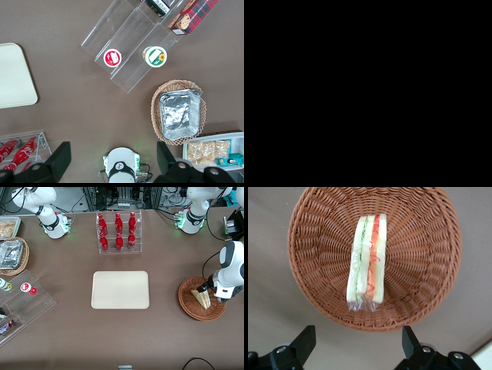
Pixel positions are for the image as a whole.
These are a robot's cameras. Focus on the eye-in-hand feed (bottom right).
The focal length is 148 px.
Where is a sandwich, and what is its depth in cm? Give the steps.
Pixel: (366, 259)
Edges: (350, 261), (384, 263)
Size in the image = sqrt((384 - 350)^2 + (263 - 261)^2) = 34 px
True size: about 4.8 cm
Depth = focal length * true size / size in the image = 148 * 4.8 / 34 = 20.9 cm
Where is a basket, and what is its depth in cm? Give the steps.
Pixel: (423, 263)
Edges: (289, 259), (460, 259)
Size in the image = 460 - 289 = 171 px
True size: about 29.2 cm
Depth = focal length * true size / size in the image = 148 * 29.2 / 171 = 25.3 cm
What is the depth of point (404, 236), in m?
0.268
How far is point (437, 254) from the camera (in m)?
0.258
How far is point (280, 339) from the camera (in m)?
0.406
